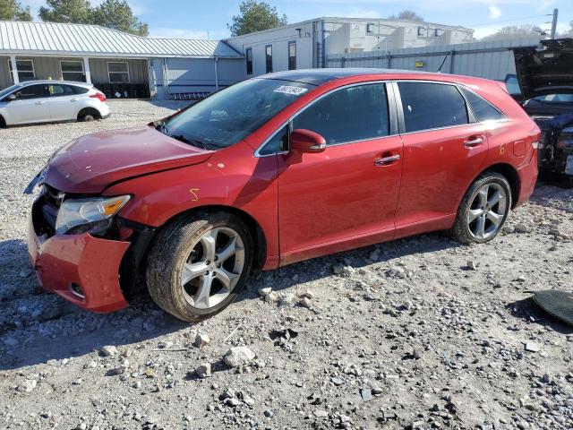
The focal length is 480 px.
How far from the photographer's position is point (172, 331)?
11.0ft

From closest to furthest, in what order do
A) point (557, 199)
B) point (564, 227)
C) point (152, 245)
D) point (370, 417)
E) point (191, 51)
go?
1. point (370, 417)
2. point (152, 245)
3. point (564, 227)
4. point (557, 199)
5. point (191, 51)

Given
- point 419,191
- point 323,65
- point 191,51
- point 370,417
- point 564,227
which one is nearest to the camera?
point 370,417

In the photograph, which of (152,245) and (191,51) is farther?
(191,51)

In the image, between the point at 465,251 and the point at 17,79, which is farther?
the point at 17,79

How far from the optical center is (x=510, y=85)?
355 inches

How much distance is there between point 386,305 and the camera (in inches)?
147

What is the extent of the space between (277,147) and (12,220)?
3.64 m

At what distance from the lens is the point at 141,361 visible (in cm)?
301

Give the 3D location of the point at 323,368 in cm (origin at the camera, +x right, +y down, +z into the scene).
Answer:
(23, 95, 296)

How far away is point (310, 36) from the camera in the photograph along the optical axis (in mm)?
25828

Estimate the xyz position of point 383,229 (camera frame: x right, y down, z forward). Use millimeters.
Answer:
(845, 128, 4168)

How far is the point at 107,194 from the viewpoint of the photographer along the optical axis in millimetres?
2994

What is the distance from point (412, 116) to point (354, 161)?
82 cm

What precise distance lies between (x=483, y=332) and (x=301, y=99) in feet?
7.09

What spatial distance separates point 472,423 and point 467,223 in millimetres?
2601

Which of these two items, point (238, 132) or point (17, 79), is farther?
point (17, 79)

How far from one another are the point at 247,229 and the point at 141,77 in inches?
1219

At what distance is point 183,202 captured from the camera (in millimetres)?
3107

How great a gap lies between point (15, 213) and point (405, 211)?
14.8 feet

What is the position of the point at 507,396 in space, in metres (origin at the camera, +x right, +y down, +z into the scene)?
(1.27, 1.04, 2.75)

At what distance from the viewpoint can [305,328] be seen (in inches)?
134

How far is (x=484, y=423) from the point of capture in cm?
254
